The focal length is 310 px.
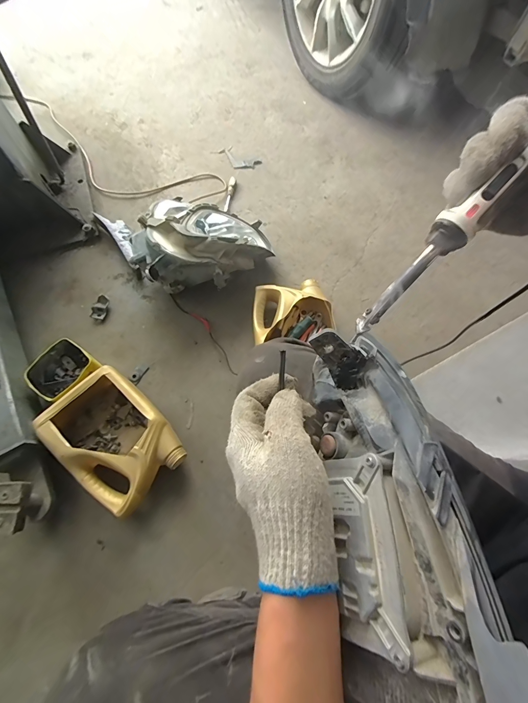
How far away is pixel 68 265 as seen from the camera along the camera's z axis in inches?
38.06

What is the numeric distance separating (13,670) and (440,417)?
3.258 feet

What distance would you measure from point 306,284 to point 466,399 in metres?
0.499

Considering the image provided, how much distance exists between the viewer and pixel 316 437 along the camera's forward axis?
0.921 ft

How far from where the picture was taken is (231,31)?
153.2cm

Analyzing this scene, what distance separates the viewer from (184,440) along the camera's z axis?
29.51 inches

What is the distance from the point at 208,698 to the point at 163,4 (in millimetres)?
2692

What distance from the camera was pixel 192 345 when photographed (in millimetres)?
851

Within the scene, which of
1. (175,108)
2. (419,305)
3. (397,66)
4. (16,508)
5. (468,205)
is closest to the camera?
(468,205)

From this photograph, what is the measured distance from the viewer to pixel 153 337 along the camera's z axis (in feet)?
2.824

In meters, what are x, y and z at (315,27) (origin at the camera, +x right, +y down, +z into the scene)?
(0.198, -1.243, 1.196)

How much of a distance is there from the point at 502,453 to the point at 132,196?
133.4 centimetres

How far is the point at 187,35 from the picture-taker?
5.181ft

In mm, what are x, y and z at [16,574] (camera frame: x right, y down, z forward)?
(-530, 477, 669)

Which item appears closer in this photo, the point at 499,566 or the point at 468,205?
the point at 468,205

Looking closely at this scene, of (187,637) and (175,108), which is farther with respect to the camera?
(175,108)

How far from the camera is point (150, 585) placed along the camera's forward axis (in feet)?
1.961

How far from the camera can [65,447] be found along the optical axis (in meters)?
0.655

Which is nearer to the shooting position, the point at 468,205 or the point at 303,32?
the point at 468,205

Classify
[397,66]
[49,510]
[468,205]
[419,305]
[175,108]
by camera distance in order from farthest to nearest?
1. [175,108]
2. [397,66]
3. [419,305]
4. [49,510]
5. [468,205]

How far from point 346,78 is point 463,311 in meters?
0.963

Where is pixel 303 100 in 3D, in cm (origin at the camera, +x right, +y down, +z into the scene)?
(16.2, -103.9, 129.3)

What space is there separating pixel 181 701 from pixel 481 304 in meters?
1.027
